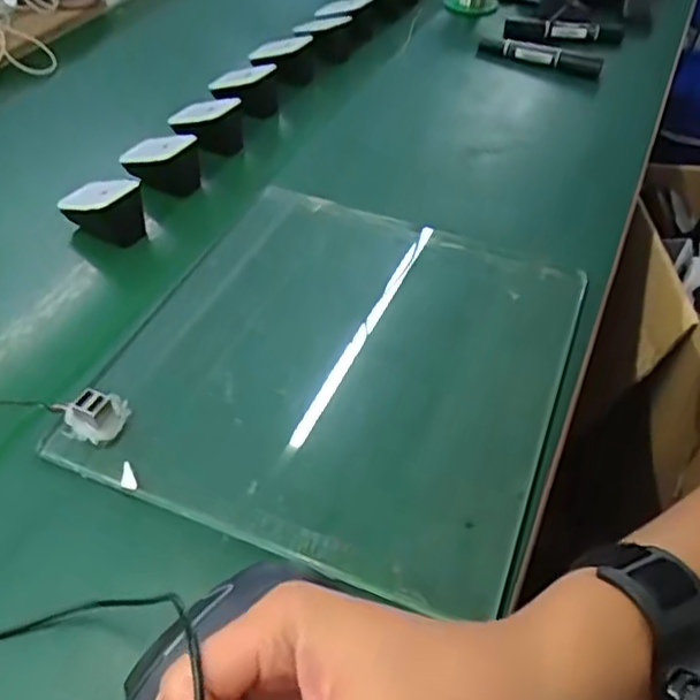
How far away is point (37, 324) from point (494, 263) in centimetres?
33.9

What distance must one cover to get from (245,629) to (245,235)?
0.374 m

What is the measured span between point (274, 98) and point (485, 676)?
2.070 ft

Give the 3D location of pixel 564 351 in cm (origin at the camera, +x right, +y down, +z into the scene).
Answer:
(15.4, 0.1, 50.1)

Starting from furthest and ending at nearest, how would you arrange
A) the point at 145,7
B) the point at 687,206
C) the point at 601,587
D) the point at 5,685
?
the point at 145,7 → the point at 687,206 → the point at 5,685 → the point at 601,587

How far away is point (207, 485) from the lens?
0.400 m

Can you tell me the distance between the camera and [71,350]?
50.3cm

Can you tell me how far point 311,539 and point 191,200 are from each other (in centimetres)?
37.3

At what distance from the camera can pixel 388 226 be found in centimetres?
55.5

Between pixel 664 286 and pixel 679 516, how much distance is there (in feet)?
1.203

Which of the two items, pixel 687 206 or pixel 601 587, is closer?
pixel 601 587

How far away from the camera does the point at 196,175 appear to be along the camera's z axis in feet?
2.074

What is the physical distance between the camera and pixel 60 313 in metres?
0.513

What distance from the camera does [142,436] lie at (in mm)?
421

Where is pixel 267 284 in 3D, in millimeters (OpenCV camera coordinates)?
(-59, -47, 503)

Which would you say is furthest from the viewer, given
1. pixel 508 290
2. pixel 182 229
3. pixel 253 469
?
pixel 182 229

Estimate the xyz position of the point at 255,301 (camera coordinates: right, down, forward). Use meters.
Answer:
(-0.067, -0.035, 0.493)

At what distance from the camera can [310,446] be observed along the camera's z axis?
16.13 inches

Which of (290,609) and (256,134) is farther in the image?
(256,134)

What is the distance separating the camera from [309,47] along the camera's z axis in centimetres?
76.4

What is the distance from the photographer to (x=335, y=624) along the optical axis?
0.775ft

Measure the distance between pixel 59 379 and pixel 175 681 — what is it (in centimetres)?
31.7

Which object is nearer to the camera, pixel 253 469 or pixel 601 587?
pixel 601 587
